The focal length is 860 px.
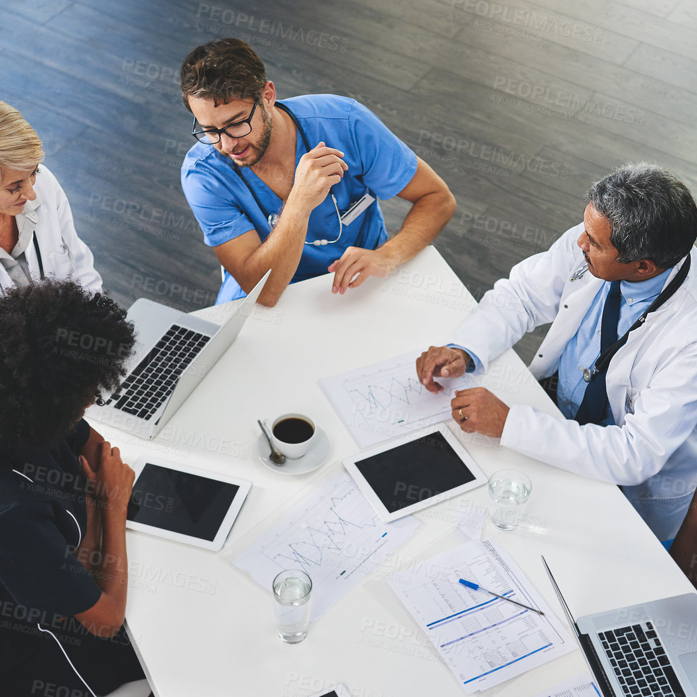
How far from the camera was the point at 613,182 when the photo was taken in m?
2.10

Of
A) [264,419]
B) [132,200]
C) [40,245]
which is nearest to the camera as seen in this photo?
[264,419]

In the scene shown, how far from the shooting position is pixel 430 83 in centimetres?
466

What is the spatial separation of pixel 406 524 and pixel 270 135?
123cm

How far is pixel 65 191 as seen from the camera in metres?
3.99

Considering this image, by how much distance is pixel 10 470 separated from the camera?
162 cm

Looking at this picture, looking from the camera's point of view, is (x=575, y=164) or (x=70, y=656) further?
(x=575, y=164)

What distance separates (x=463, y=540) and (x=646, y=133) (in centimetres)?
325

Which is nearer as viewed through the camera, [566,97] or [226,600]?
[226,600]

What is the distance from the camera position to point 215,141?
243 centimetres

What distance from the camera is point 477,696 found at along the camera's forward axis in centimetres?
163

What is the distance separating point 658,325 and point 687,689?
2.95ft

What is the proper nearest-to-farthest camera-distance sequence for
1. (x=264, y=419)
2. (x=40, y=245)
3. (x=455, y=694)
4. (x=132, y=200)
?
(x=455, y=694) < (x=264, y=419) < (x=40, y=245) < (x=132, y=200)

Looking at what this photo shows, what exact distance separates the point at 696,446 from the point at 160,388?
1388 mm

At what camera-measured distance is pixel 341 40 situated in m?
4.86

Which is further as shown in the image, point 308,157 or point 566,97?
point 566,97

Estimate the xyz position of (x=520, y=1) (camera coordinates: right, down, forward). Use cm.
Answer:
(102, -205, 520)

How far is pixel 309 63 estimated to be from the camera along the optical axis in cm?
472

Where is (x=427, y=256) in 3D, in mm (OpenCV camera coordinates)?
(237, -275, 2597)

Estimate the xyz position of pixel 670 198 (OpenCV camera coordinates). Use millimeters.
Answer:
(758, -352, 2042)

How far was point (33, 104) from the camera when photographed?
4.40m

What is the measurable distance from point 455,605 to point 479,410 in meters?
0.50

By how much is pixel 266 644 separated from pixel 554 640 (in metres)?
0.58
